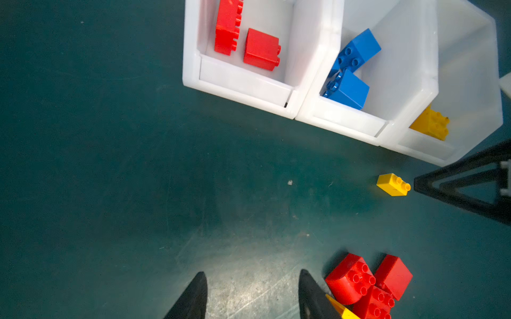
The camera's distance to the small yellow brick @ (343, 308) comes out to 18.5 centimeters.
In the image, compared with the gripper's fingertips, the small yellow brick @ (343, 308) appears lower.
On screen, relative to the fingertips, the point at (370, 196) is higher.
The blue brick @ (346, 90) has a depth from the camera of 20.8 centimeters.
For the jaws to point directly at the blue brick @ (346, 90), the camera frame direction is up.
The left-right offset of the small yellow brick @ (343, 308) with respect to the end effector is 9.4 centimeters right.
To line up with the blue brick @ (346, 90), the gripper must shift right.
